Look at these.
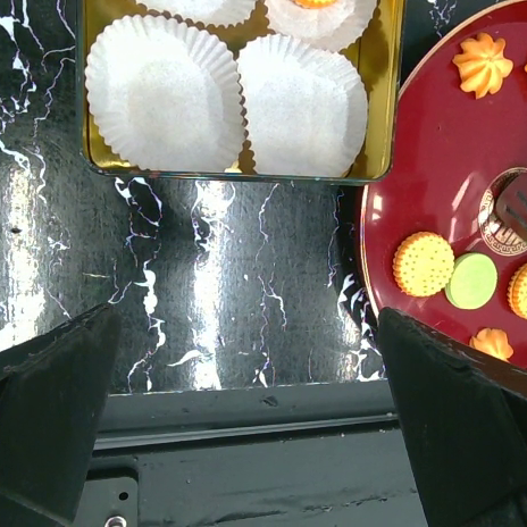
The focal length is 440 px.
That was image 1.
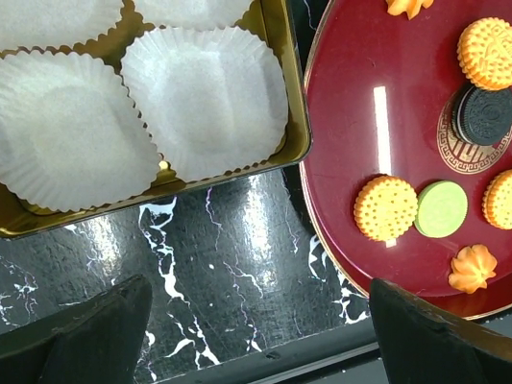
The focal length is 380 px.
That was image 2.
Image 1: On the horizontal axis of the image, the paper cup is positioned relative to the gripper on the right.
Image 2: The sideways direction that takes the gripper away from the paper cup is right.
